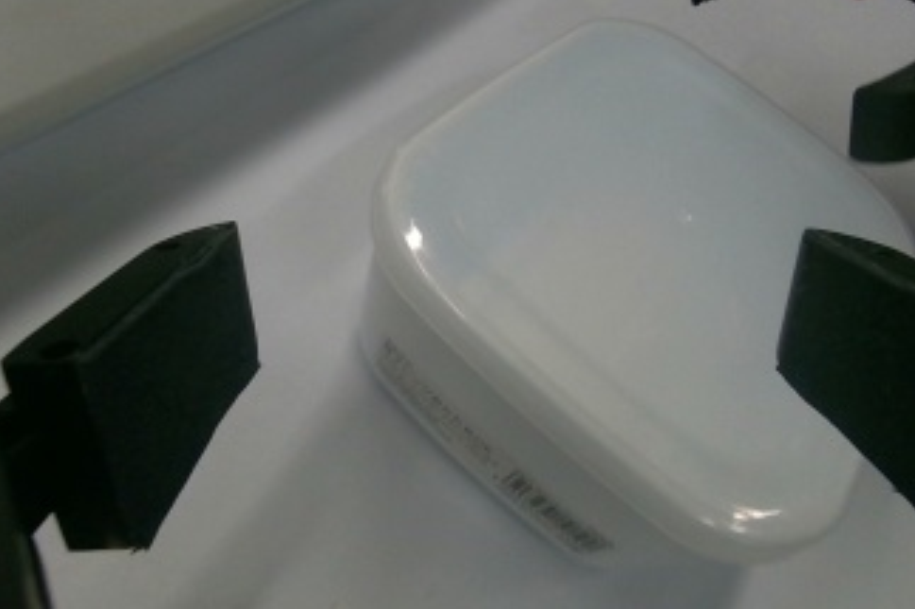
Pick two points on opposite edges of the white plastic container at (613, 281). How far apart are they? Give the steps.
Physical size ~ 11.6 cm
Opposite edges: (417, 135), (859, 475)
Apparent size = sqrt((859 - 417)**2 + (475 - 135)**2) = 558 px
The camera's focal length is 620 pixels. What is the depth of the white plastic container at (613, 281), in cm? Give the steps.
Depth = focal length * physical size / apparent size = 620 * 11.6 / 558 = 12.9 cm
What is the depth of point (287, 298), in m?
0.175
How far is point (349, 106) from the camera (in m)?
0.221
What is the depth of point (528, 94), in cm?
15.3
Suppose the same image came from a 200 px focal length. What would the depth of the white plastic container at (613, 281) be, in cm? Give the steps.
Depth = focal length * physical size / apparent size = 200 * 11.6 / 558 = 4.2 cm
